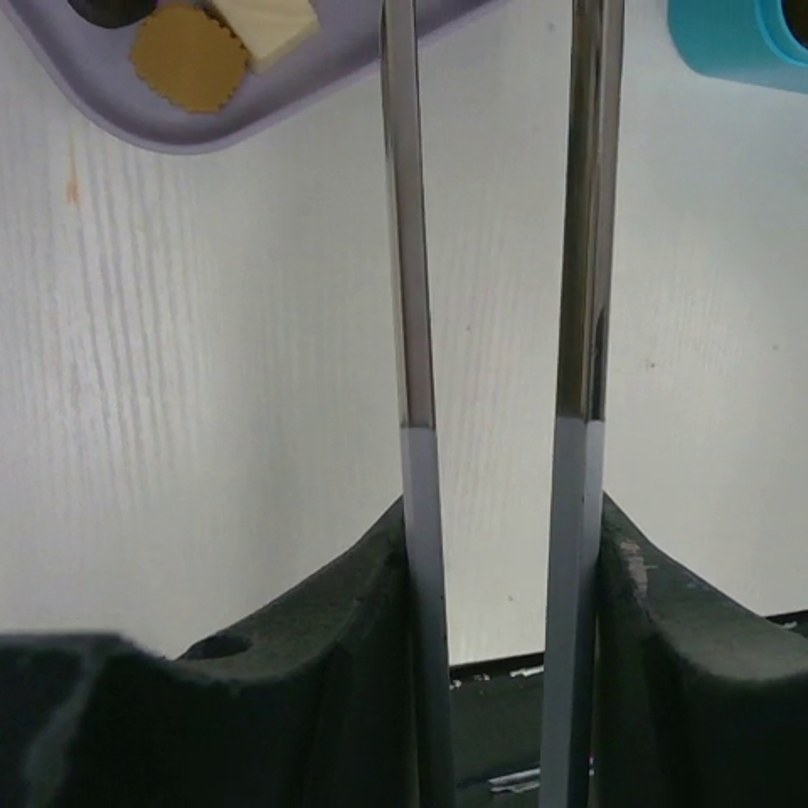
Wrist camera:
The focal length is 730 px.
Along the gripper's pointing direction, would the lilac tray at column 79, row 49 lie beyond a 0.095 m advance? yes
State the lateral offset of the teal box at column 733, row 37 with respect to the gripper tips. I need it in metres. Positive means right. 0.075
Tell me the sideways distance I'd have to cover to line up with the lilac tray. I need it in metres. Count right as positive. -0.123
